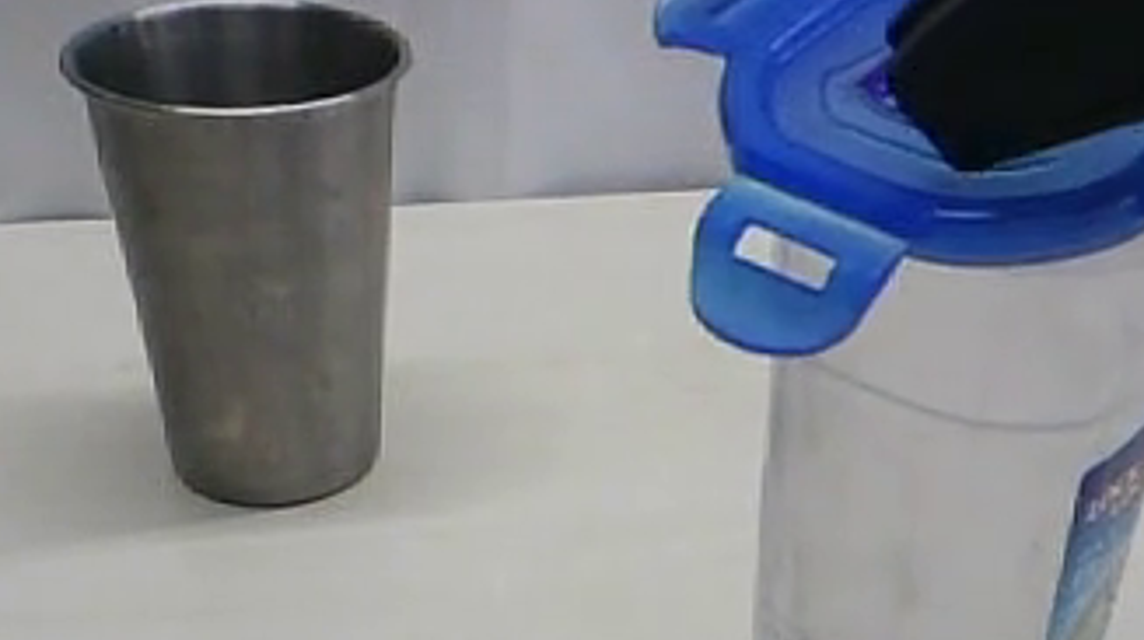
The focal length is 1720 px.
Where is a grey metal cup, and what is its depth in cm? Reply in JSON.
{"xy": [246, 117], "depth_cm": 42.6}
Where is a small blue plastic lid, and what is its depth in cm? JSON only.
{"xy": [834, 176], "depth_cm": 26.2}
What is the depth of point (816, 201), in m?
0.26
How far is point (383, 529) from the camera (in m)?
0.50
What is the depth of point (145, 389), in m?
0.56
